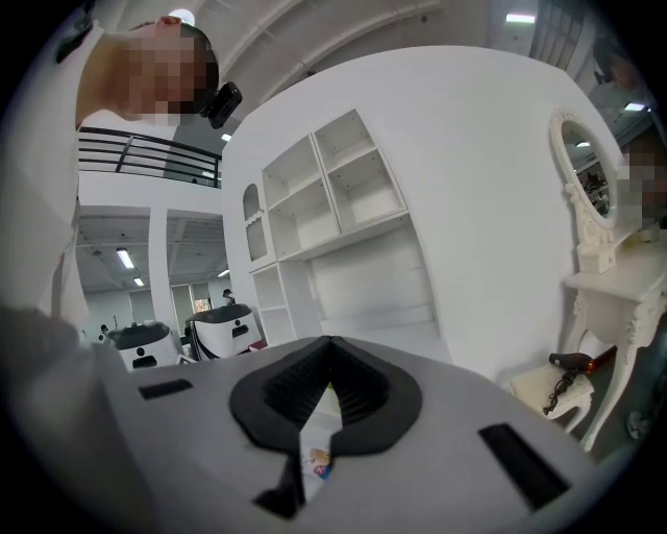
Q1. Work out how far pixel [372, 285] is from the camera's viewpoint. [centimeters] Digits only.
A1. 87.5

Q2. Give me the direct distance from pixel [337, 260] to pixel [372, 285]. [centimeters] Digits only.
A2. 26.9

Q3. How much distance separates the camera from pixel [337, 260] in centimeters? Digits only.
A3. 98.6

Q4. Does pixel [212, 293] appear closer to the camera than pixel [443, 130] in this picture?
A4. no

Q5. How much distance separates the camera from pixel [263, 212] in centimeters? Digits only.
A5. 87.7

